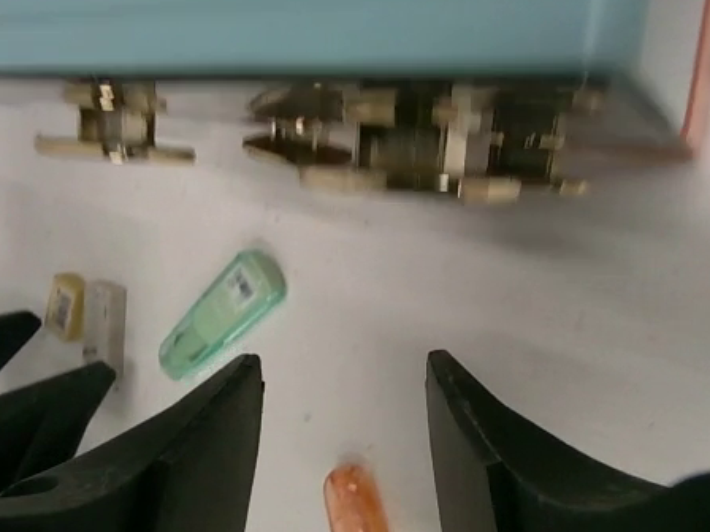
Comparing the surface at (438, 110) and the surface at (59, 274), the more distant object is the surface at (59, 274).
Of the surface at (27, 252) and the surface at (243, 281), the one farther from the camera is the surface at (27, 252).
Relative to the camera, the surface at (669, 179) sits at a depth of 19.1 centimeters.
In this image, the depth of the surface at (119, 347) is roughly 33.4 centimeters.
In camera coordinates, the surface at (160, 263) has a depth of 31.5 centimeters.
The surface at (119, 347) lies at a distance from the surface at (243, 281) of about 10.8 centimeters.
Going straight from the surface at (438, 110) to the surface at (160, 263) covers 24.1 centimeters.
